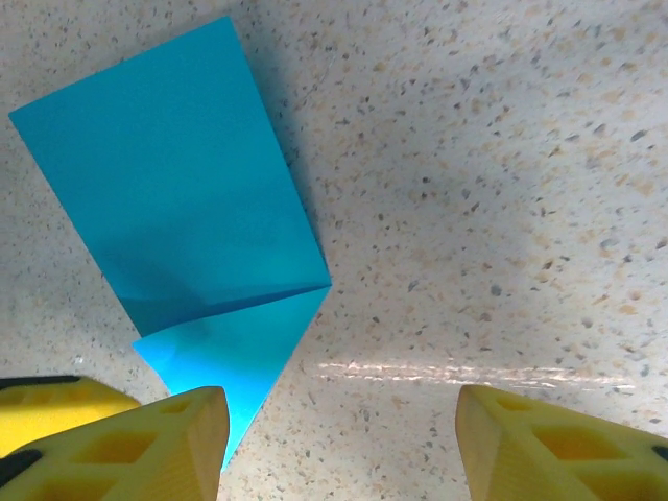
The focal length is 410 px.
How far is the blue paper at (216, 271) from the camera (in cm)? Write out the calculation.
Real size ≈ 14.4 cm
Edge pixels: (118, 65), (271, 387)
Size in pixels = √((271 − 118)² + (387 − 65)²) = 357 px
Distance = focal length × real size / size in pixels = 410 × 14.4 / 357 = 16.5 cm
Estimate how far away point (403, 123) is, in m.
0.141
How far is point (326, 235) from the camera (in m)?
0.165
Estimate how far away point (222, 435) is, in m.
0.092
